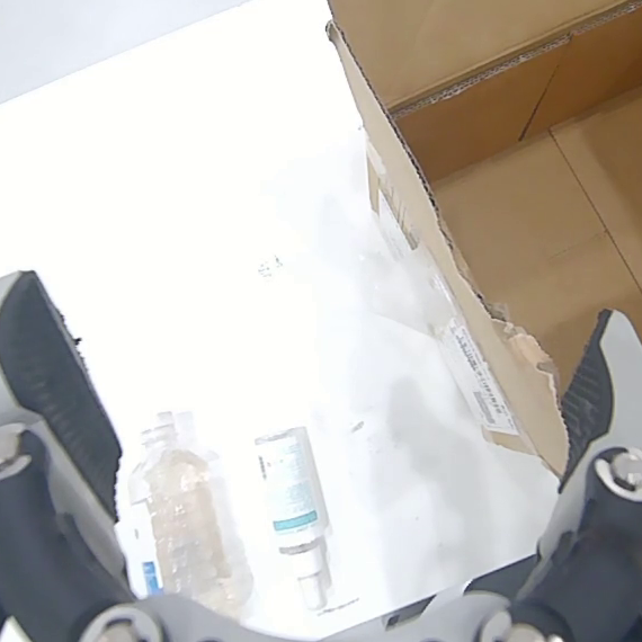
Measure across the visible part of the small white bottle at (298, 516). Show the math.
Physical span ≈ 14.5 cm
Edges: (280, 431), (319, 610)
Span in the image = √((319 - 280)² + (610 - 431)²) = 183 px
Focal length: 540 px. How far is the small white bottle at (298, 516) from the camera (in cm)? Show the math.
Distance from the camera = focal length · physical span / span in the image = 540 · 14.5 / 183 = 42.8 cm
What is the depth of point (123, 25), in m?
1.190
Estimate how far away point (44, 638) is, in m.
0.065
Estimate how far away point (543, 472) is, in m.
0.452
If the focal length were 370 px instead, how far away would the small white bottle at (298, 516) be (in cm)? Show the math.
Distance from the camera = focal length · physical span / span in the image = 370 · 14.5 / 183 = 29.3 cm
